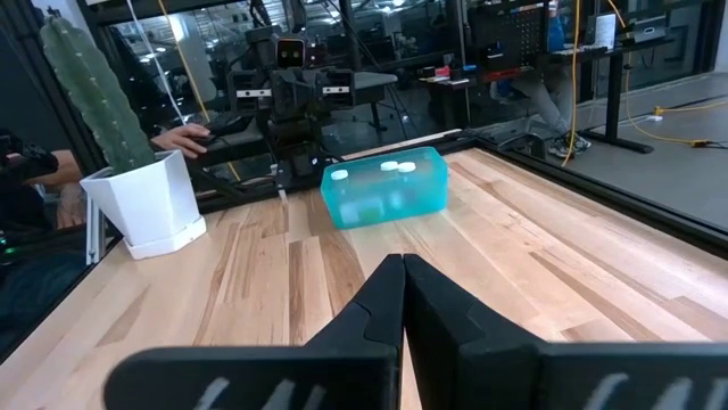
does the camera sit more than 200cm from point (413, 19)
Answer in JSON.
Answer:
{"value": true}
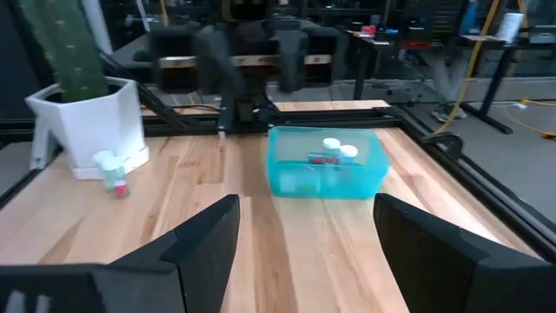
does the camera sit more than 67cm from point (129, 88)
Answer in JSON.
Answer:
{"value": false}
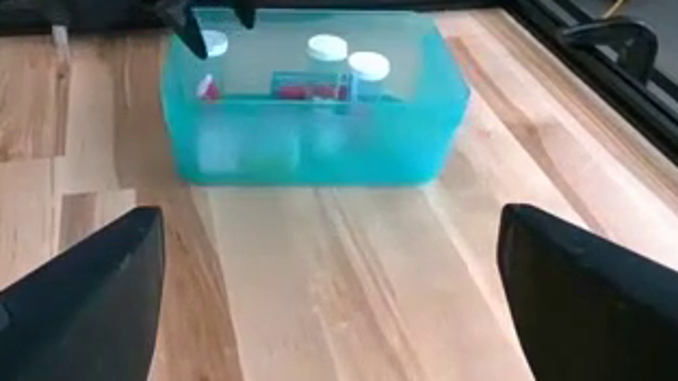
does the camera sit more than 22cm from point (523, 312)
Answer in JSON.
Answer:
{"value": false}
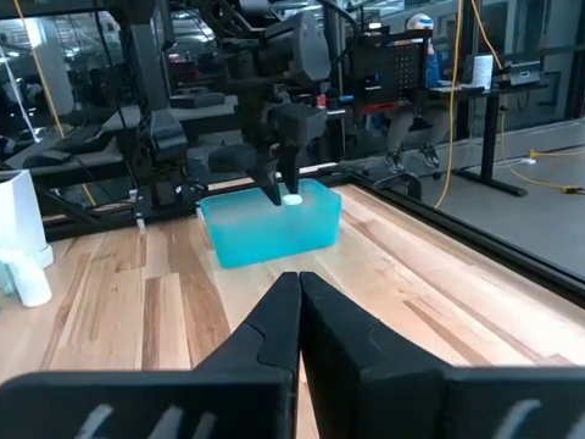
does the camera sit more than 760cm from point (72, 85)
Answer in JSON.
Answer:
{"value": false}
